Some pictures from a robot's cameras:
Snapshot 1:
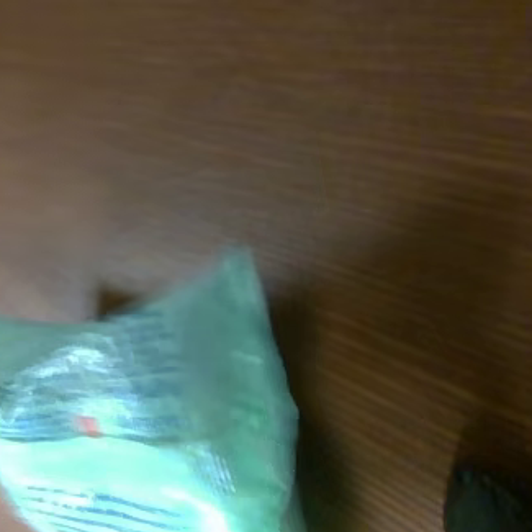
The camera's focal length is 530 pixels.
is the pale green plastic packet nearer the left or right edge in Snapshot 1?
left

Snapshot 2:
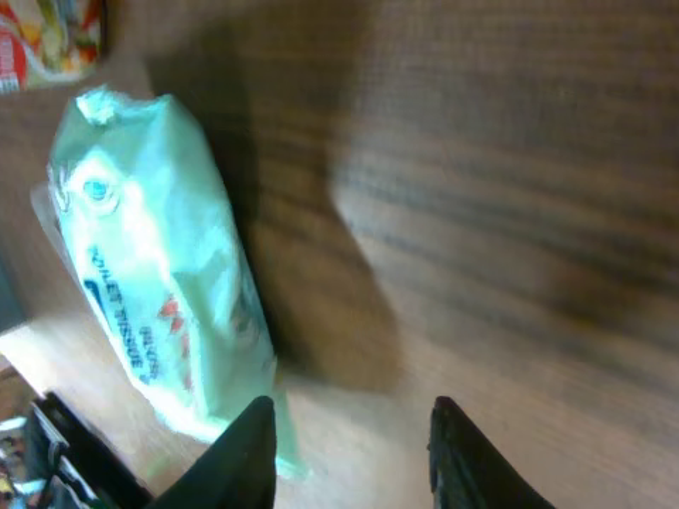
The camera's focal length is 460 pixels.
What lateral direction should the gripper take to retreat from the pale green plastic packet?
right

